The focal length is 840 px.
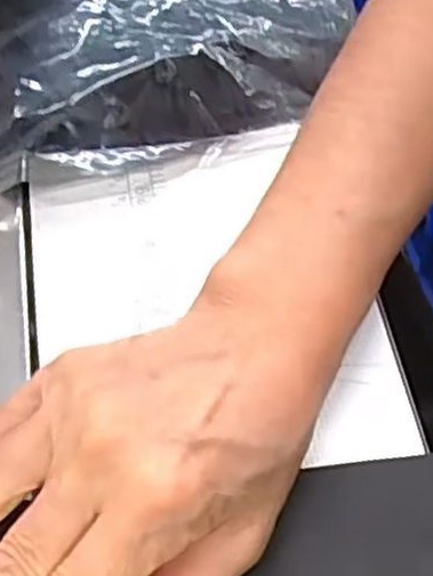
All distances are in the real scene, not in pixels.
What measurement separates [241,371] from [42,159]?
5.23 inches

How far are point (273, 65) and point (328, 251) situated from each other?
11.3 centimetres

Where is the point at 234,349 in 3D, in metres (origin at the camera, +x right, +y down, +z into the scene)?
(0.005, 0.018, 0.237)

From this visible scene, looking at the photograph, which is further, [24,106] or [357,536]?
[24,106]

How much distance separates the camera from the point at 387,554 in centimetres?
24.4

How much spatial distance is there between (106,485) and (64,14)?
213 mm

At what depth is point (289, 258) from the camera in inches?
10.20

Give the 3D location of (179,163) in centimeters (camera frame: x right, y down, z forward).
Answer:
(-1.4, -4.8, 33.2)

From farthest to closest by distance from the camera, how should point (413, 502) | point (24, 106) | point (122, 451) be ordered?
point (24, 106), point (413, 502), point (122, 451)

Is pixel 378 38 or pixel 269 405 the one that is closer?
pixel 269 405

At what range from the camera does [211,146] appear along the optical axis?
33.1cm

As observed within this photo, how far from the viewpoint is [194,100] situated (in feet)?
1.07

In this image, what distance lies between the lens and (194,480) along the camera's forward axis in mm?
205

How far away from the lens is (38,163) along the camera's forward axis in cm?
31.9

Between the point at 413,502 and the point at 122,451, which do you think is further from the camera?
the point at 413,502

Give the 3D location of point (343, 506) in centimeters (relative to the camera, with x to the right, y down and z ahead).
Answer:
(3.8, 6.7, 25.3)

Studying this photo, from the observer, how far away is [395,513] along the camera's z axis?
252mm

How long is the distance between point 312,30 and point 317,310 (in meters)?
0.15

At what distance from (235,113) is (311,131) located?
0.05 meters

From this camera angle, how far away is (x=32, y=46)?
0.32 metres

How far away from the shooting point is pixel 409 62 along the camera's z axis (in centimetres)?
28.8

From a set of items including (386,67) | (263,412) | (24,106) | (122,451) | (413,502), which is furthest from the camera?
(24,106)

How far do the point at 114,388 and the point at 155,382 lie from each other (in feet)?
0.04
